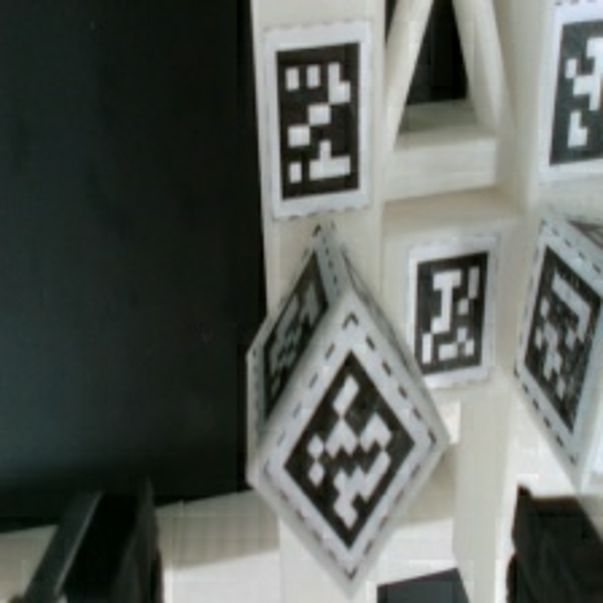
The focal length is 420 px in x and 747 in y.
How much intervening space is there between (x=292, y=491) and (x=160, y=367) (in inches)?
5.89

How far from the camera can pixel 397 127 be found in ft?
0.36

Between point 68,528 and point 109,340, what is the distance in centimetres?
15.1

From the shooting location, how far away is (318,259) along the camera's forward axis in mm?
97

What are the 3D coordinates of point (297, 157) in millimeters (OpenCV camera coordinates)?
(-2, -19, 102)

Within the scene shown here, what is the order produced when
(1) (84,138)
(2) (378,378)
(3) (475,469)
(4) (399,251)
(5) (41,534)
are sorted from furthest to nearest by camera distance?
1. (5) (41,534)
2. (1) (84,138)
3. (3) (475,469)
4. (4) (399,251)
5. (2) (378,378)

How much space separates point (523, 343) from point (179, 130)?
0.489 feet

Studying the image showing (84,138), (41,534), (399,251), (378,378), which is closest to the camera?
(378,378)

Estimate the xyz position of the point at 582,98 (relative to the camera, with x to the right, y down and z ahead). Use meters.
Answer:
(0.070, -0.028, 0.107)

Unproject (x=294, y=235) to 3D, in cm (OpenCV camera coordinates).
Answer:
(-0.3, -0.9, 10.6)

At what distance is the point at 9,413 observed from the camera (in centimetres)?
21.4

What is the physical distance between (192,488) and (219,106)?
0.12 metres

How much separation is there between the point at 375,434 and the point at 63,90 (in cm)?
16.8

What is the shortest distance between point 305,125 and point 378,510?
0.05 m

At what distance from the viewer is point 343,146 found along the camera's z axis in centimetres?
10.3

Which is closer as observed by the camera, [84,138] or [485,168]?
[485,168]

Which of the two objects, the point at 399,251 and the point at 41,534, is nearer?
the point at 399,251

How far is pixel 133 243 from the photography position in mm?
203

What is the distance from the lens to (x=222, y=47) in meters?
0.19

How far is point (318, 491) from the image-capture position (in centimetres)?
8.8

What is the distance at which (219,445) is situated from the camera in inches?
9.16

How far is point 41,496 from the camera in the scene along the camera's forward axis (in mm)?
226

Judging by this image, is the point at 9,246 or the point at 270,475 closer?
the point at 270,475
